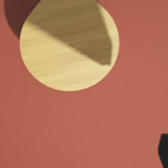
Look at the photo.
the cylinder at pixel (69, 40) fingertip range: 1.8 inches
